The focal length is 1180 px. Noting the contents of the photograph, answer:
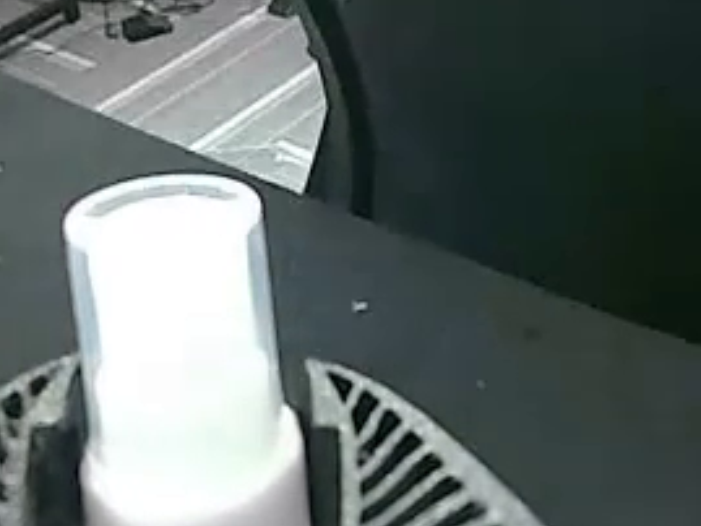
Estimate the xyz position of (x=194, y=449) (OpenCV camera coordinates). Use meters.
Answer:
(-0.015, 0.018, 0.117)

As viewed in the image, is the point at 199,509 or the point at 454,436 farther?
the point at 454,436

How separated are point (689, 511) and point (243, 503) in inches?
13.82

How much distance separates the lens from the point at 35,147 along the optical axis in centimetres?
59.9

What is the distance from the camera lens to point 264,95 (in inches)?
73.71

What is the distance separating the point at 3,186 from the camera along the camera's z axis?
0.578 metres

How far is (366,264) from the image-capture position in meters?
0.530

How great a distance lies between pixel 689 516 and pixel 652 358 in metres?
0.073

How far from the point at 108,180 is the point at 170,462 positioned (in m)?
0.475

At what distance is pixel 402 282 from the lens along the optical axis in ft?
1.712

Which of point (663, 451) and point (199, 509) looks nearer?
point (199, 509)

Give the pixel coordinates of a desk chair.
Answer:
(686, 66)

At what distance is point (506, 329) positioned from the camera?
502 mm

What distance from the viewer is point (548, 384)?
48.1 cm

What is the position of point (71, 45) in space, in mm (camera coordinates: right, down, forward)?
(-486, -379, 2012)

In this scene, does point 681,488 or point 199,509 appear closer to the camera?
point 199,509

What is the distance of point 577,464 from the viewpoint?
45.3 cm
